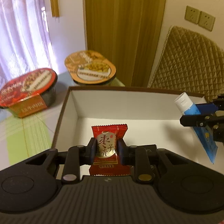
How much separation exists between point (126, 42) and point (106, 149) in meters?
0.588

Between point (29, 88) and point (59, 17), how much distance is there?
1.933 ft

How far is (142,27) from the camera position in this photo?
557 millimetres

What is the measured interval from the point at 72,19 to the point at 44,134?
0.502 m

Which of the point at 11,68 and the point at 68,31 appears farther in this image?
the point at 11,68

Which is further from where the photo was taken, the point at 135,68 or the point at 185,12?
the point at 135,68

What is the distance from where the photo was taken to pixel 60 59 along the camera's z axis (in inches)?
38.73

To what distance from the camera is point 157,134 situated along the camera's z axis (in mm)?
330

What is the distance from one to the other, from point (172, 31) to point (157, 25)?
0.118 meters

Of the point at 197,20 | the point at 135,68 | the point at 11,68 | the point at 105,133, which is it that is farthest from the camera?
the point at 11,68

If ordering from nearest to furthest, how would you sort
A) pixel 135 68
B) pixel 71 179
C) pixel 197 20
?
1. pixel 71 179
2. pixel 197 20
3. pixel 135 68

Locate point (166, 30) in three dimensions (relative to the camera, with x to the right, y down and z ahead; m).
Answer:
(0.337, -0.492, 0.618)

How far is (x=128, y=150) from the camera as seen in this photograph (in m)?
0.104

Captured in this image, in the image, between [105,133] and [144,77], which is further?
[144,77]

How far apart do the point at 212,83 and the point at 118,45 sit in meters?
0.503

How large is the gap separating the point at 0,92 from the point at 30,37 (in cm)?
88.7

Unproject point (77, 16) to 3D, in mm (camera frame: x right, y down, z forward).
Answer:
(-136, -388, 403)

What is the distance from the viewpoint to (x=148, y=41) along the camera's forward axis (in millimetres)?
661

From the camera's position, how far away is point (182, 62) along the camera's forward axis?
0.586 meters

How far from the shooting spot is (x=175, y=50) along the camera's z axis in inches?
22.93

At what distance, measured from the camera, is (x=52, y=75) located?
332 millimetres

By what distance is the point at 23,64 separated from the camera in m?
0.951

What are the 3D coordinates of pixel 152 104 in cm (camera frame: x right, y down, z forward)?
(10.0, -1.8, 30.5)
